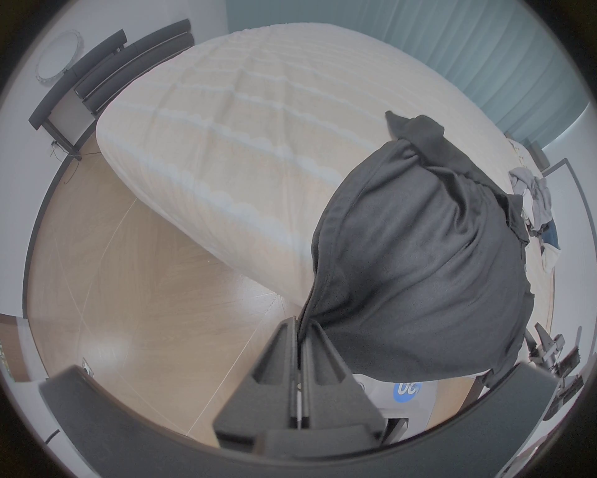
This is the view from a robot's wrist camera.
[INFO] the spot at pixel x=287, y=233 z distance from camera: 5 inches
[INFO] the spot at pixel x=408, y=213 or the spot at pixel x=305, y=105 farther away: the spot at pixel x=305, y=105
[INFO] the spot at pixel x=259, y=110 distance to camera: 7 inches
